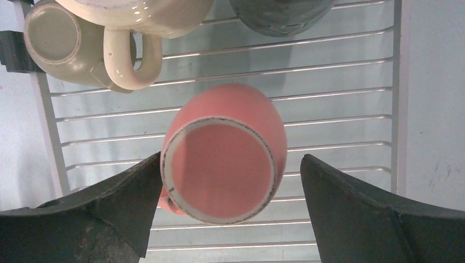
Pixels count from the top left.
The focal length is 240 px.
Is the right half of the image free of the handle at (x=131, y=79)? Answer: Yes.
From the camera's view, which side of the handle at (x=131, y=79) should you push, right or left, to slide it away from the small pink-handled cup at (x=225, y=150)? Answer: Right.
